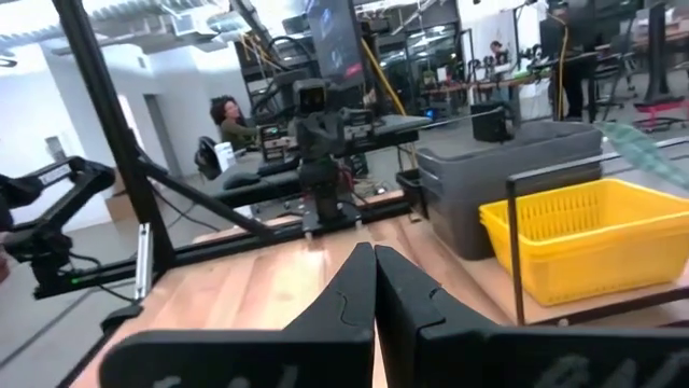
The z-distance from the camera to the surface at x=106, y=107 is 24.8 in.
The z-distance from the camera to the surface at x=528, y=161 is 15.6 in.
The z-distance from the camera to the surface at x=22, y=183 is 26.7 in.
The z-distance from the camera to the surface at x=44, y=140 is 155.2 in.
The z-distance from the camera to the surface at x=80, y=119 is 158.4 in.
